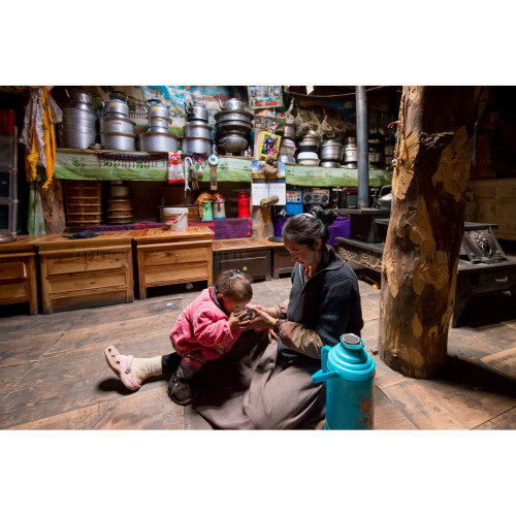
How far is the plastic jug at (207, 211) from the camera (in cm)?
503.9
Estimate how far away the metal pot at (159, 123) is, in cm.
430.9
